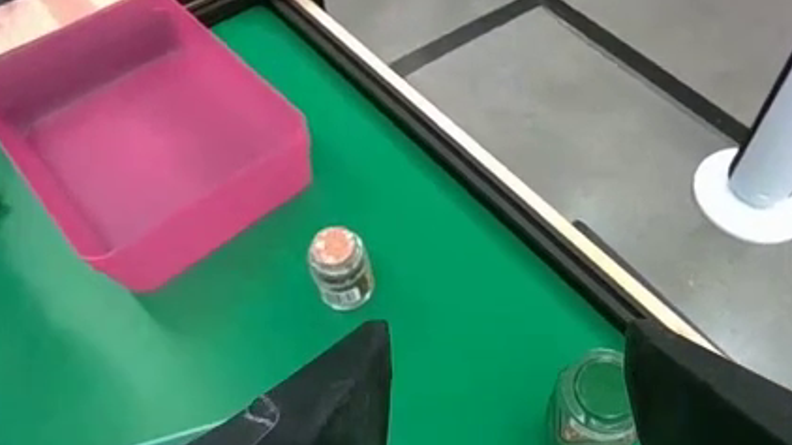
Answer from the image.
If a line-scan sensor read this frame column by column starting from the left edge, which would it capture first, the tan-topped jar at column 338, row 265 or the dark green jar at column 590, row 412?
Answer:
the tan-topped jar
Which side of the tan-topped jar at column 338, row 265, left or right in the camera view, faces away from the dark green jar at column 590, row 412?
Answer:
left
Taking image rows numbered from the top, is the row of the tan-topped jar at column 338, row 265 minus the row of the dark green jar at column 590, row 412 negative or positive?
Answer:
negative
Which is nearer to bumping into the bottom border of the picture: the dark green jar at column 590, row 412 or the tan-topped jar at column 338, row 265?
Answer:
the dark green jar
